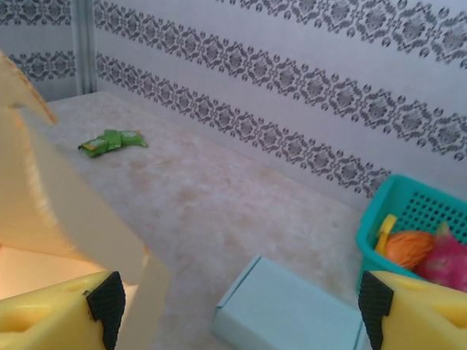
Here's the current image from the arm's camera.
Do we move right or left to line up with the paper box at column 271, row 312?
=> Right
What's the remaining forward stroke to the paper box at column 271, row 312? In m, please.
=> About 0.171 meters
